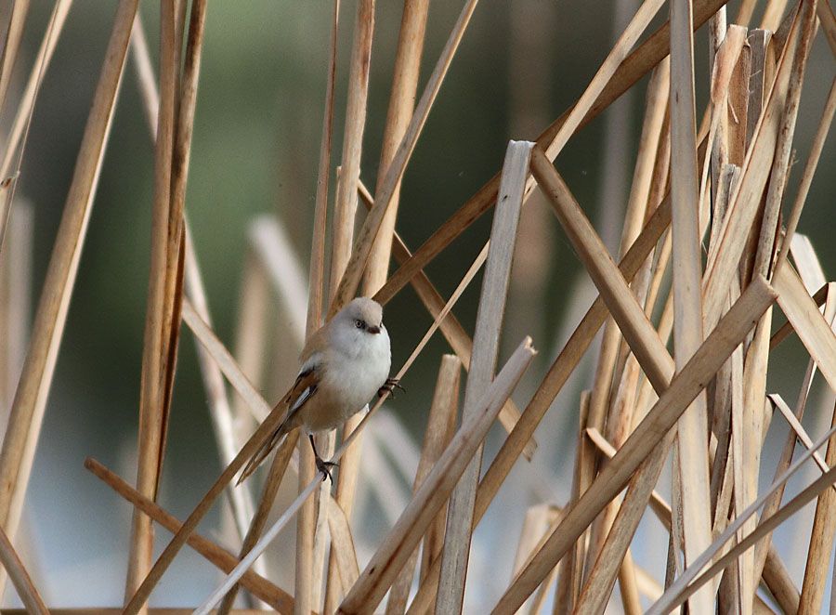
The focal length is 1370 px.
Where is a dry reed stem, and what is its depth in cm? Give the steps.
Pixel: (386, 228)
Opposite edges: (326, 608), (419, 0)
Size in the image = √((419 - 326)² + (608 - 0)²) = 615 px
Real size ≈ 35.7 cm
Depth = focal length × real size / size in the image = 1370 × 35.7 / 615 = 79.5 cm
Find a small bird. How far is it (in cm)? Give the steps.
Pixel: (334, 377)
Opposite edges: (240, 481), (381, 308)
Size in the image = √((381 - 240)² + (481 - 308)²) = 223 px
Real size ≈ 14.2 cm
Depth = focal length × real size / size in the image = 1370 × 14.2 / 223 = 87.2 cm
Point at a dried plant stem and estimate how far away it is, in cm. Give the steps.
Pixel: (449, 324)
Opposite edges: (361, 183), (532, 454)
Size in the image = √((532 - 361)² + (454 - 183)²) = 320 px
Real size ≈ 19.8 cm
Depth = focal length × real size / size in the image = 1370 × 19.8 / 320 = 84.8 cm
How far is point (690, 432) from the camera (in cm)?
64.1
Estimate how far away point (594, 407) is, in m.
0.835
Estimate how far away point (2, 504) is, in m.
0.772
